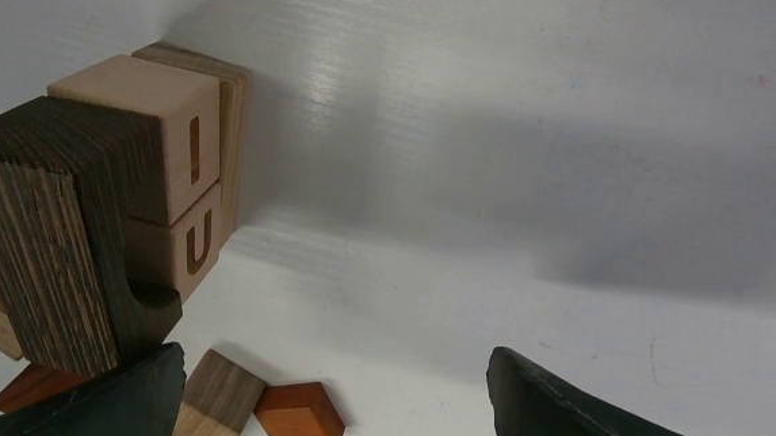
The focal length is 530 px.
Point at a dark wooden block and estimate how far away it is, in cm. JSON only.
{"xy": [49, 175], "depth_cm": 9.7}
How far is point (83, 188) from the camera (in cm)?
9.9
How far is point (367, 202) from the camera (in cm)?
16.8
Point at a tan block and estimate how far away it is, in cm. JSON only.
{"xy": [178, 96], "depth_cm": 12.6}
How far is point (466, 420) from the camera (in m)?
0.218
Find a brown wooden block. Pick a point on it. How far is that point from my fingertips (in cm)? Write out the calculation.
Where the fingertips would meet: pixel (334, 357), depth ≈ 14.9 cm
Brown wooden block: pixel (298, 416), depth ≈ 22.1 cm
Ahead = object depth − fingertip depth = 22.1 − 14.9 = 7.2 cm
Right of the fingertips ≈ -1.7 cm
Down from the fingertips ≈ 3.4 cm
Distance = √(ahead² + right² + down²) = √(7.2² + (-1.7)² + 3.4²) = 8.1 cm
